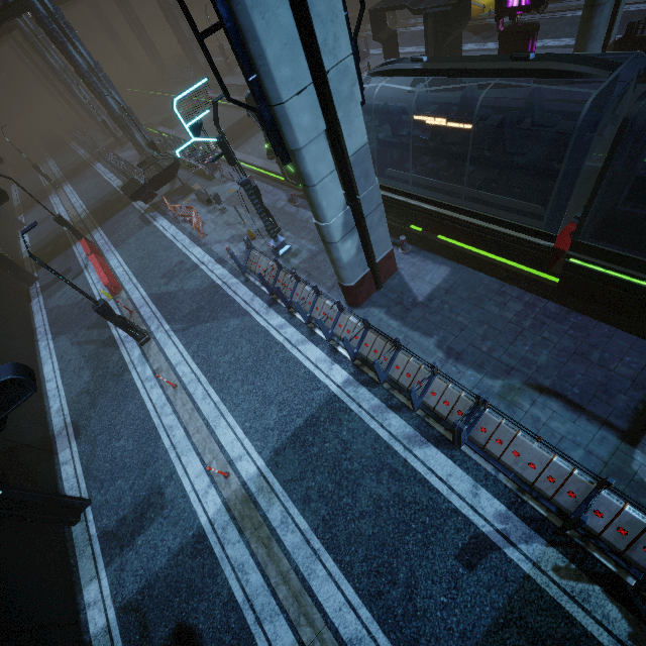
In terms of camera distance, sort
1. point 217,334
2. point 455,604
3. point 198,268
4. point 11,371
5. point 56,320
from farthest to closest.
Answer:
point 56,320, point 198,268, point 217,334, point 11,371, point 455,604

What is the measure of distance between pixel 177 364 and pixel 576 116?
14.5m

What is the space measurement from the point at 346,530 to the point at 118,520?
701 centimetres

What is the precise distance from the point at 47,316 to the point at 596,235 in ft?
80.1

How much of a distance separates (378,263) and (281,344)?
4.36 metres

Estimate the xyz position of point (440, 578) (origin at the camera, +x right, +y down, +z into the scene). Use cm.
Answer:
(240, 523, 660)

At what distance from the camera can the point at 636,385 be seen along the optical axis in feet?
24.3

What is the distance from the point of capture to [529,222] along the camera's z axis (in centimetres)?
796

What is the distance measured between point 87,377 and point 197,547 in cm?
944

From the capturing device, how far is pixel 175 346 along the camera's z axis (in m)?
13.2

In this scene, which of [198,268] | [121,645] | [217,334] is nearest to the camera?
[121,645]

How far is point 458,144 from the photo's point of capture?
877cm

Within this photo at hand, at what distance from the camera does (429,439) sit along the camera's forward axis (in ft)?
26.8

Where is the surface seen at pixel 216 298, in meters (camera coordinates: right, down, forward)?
(-4.66, -1.08, 14.14)

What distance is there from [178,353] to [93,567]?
6.85m

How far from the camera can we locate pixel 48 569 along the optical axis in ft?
28.4

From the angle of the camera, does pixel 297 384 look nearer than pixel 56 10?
Yes

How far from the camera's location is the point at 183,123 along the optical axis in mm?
9844

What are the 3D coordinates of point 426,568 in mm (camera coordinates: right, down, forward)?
(2165, 5142, 6758)

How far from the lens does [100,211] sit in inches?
973

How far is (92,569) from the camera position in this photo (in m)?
9.01

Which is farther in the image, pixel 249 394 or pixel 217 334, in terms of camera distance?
pixel 217 334

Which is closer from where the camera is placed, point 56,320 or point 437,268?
point 437,268
